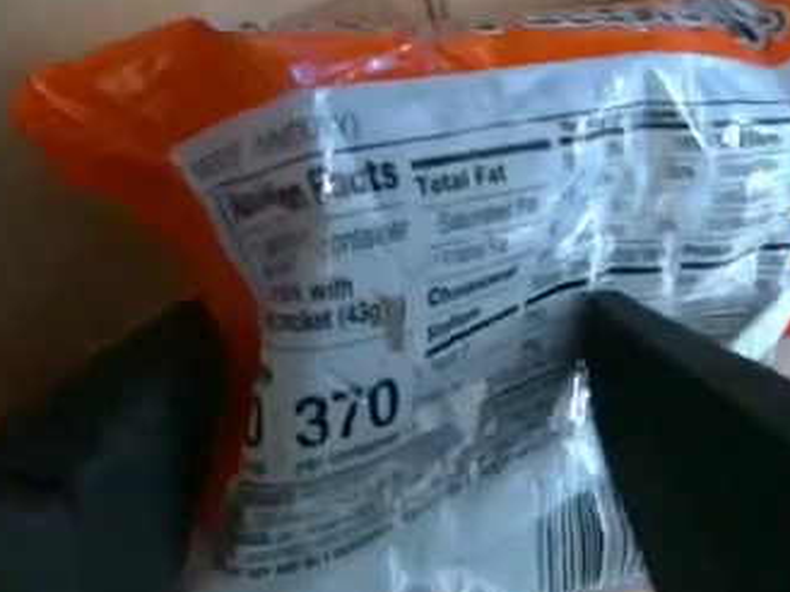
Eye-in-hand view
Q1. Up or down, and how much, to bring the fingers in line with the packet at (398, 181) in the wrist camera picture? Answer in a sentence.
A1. According to the wrist camera, the packet at (398, 181) sits relative to the claw's center line at 1.1 in up.

